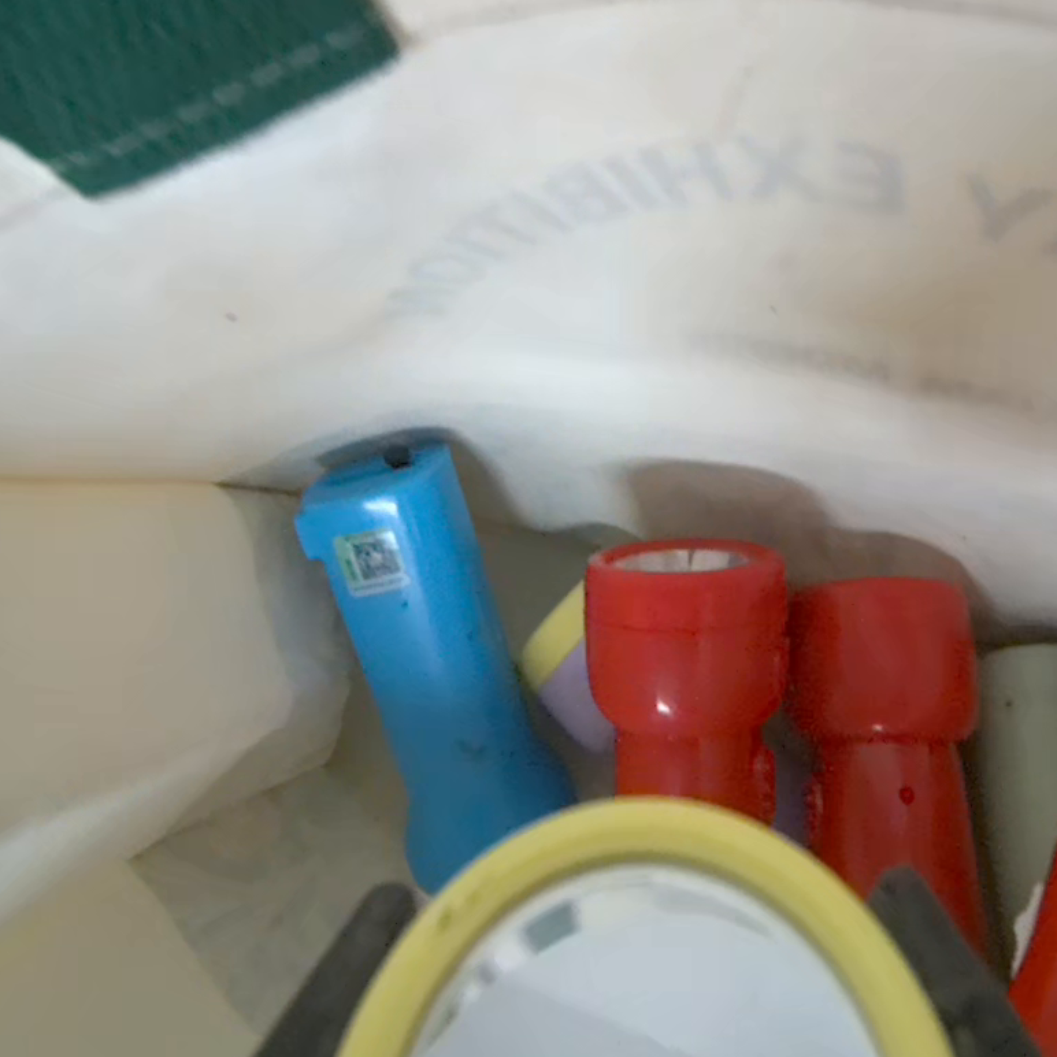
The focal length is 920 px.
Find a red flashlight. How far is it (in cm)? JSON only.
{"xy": [679, 601], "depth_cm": 19.0}
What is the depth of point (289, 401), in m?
0.181
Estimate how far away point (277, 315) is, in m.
0.141
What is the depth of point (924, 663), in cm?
20.3
